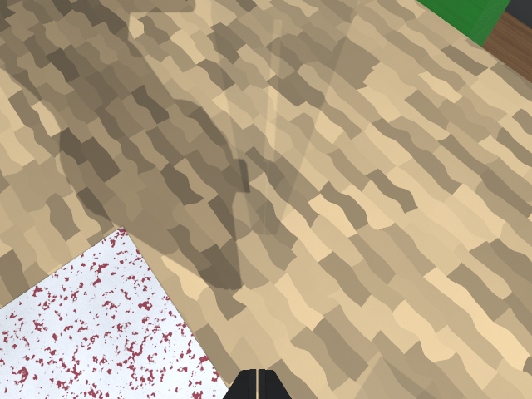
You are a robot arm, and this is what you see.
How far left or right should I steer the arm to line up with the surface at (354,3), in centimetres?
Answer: 6.1 cm to the right, more or less.
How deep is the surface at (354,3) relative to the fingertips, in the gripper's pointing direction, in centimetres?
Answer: Approximately 13.1 cm.
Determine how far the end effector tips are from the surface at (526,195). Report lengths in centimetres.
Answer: 15.7 cm in a straight line.
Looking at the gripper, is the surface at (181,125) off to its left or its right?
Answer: Left, judging by the image.
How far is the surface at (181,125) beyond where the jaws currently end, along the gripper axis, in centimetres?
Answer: About 9.5 cm along the axis.
